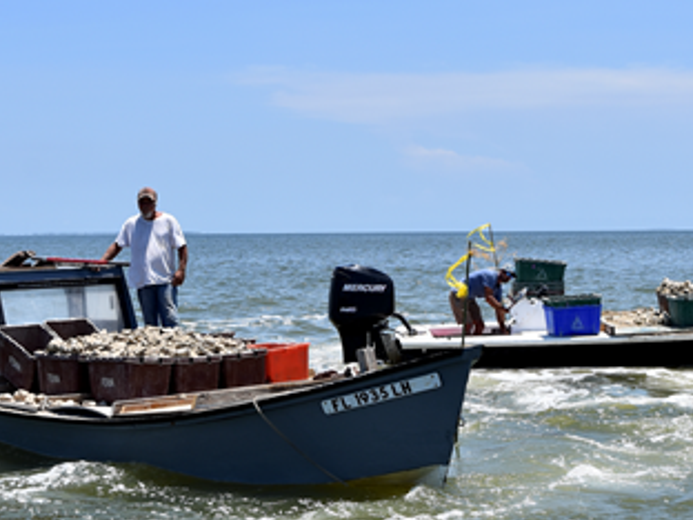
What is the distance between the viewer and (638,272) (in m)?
64.3

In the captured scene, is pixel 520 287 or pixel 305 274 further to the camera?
pixel 305 274

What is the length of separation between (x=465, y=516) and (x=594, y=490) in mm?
1434

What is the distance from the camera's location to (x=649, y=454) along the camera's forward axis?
1108cm

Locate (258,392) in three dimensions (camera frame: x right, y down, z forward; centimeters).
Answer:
(-76, 115, 993)

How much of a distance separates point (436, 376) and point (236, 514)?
1.91m

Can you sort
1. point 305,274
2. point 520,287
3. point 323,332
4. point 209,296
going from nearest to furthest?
point 520,287 → point 323,332 → point 209,296 → point 305,274

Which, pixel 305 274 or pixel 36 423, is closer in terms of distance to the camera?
pixel 36 423

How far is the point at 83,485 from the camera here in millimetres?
9972

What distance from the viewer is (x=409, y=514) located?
8.82 metres

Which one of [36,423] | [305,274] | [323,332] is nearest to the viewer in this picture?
[36,423]

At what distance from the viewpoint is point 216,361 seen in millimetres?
10397

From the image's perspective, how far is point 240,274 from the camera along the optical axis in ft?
223

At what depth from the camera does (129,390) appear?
1041 cm

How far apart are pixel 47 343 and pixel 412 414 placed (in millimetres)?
4850

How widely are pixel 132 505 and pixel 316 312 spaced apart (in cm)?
2448

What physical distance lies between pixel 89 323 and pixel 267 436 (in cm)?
364

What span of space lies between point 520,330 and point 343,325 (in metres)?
7.93

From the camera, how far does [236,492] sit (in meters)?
9.58

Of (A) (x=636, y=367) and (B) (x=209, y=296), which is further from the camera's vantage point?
(B) (x=209, y=296)

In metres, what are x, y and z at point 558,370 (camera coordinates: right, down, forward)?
(3.12, 1.62, 16.59)

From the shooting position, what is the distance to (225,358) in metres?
10.4

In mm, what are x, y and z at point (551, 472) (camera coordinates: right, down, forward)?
(1877, 1940, 10300)
